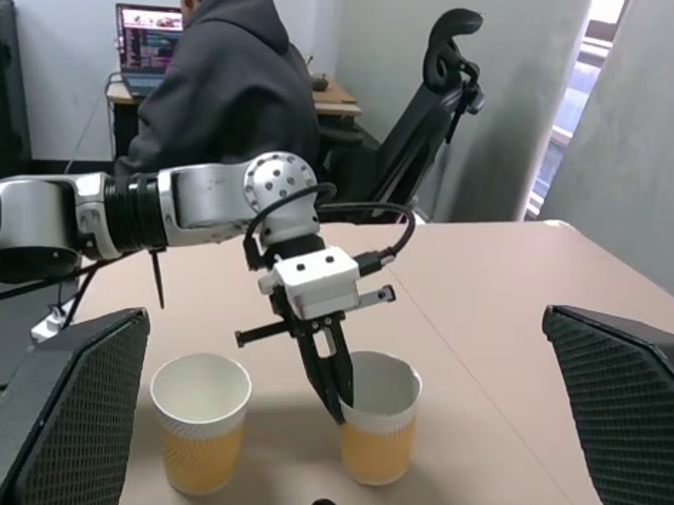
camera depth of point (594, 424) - 9.2 centimeters
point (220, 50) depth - 108.6 centimeters
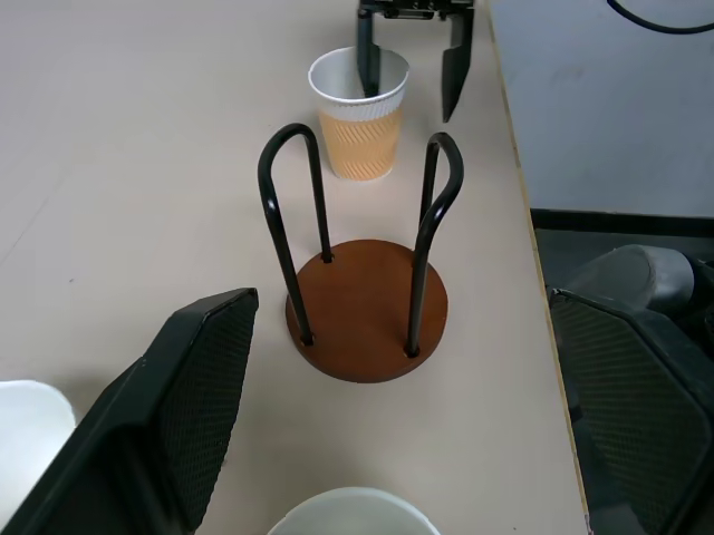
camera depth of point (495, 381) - 26.6 centimeters
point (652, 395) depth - 6.8 centimeters
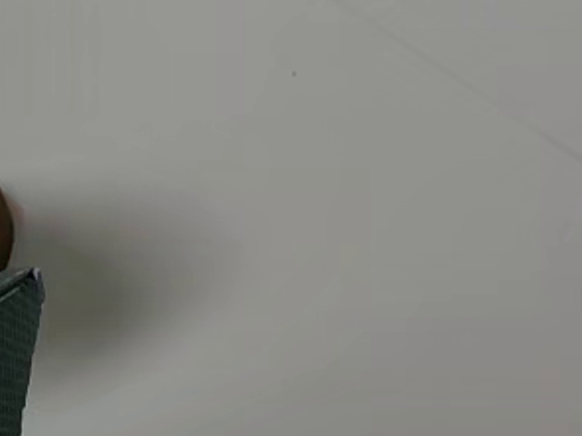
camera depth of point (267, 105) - 37.7 centimeters
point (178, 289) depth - 30.6 centimeters
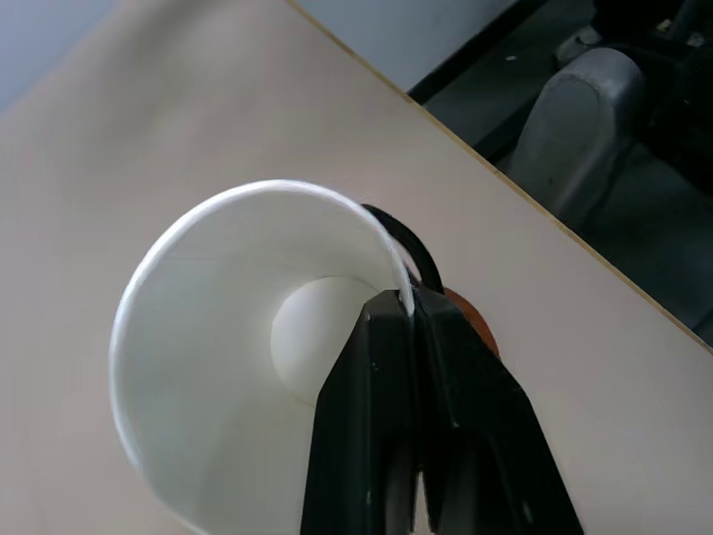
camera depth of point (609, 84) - 33.3 centimeters
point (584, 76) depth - 33.8 centimeters
